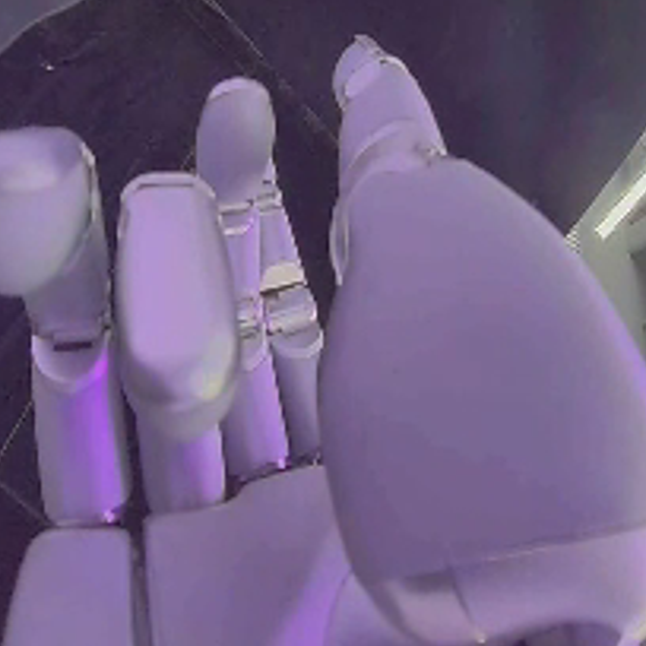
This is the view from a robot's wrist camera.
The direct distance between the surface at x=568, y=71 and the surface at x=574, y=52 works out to 5 centimetres.
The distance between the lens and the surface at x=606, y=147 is 105 centimetres.
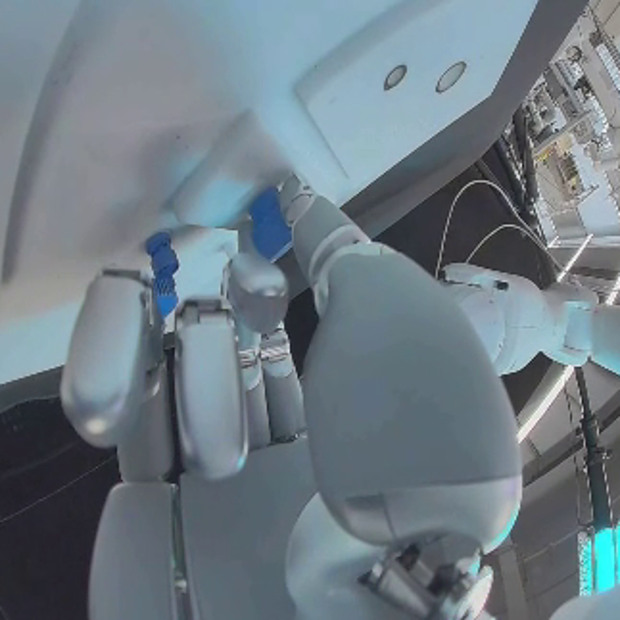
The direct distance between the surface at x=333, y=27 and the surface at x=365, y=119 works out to 5 centimetres.
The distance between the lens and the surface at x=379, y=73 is 9 centimetres.
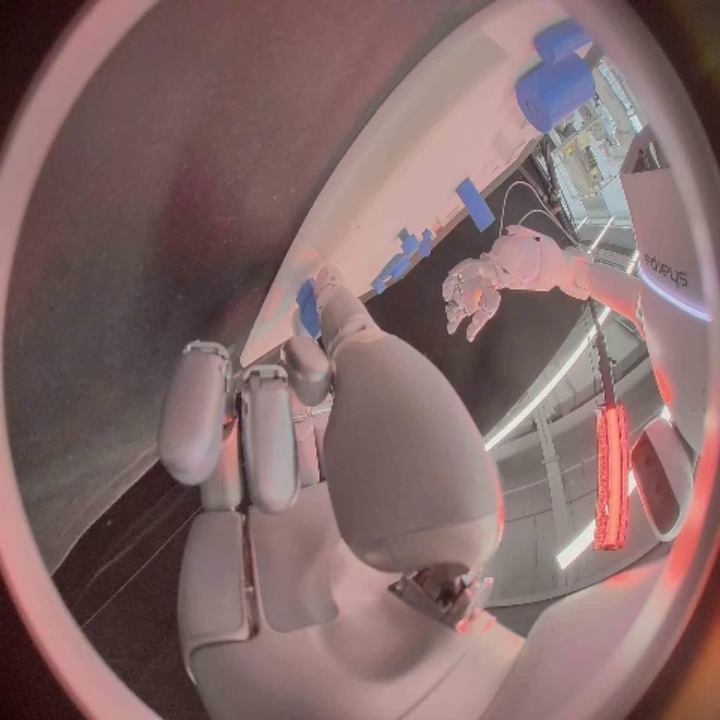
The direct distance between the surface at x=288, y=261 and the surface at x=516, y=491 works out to 333 centimetres.
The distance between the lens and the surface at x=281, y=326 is 16 centimetres.
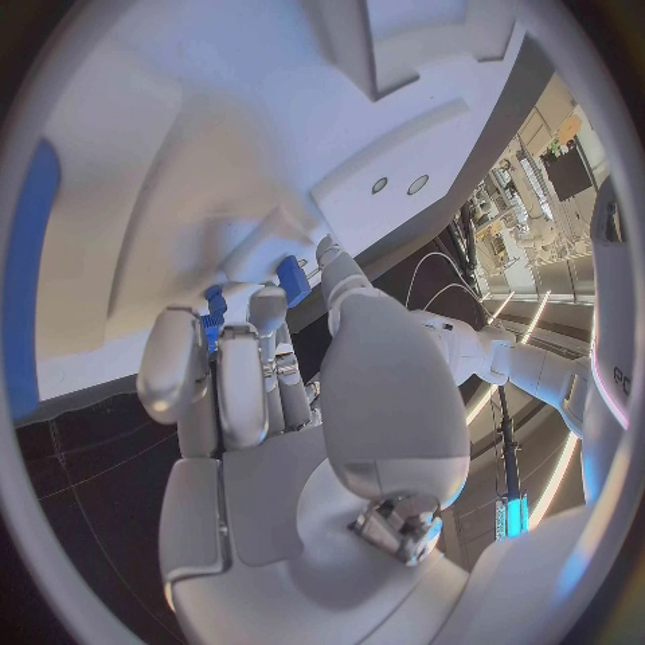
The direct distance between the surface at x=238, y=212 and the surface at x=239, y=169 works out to 2 centimetres.
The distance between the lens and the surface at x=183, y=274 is 9 centimetres.
